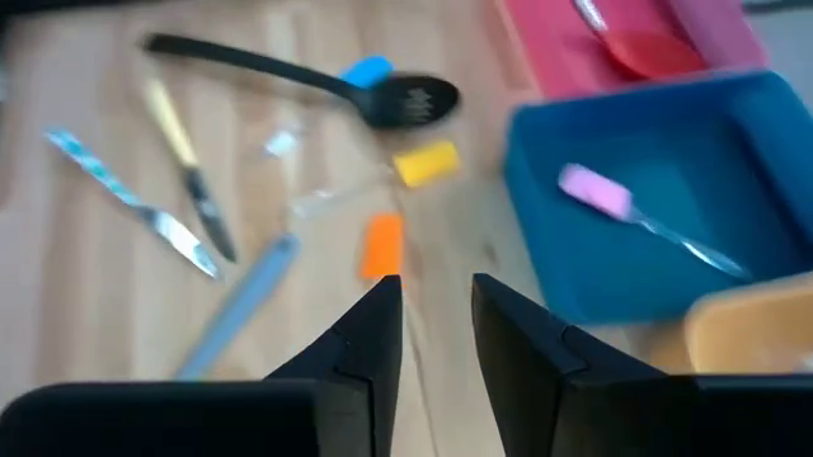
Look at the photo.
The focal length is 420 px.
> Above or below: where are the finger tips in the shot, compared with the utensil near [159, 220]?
Below.
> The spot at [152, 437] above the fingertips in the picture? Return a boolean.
False.
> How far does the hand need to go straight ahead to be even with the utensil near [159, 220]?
24.8 centimeters.
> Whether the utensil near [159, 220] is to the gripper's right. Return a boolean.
False
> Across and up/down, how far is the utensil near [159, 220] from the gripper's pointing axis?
23.0 centimeters left / 6.9 centimeters down.
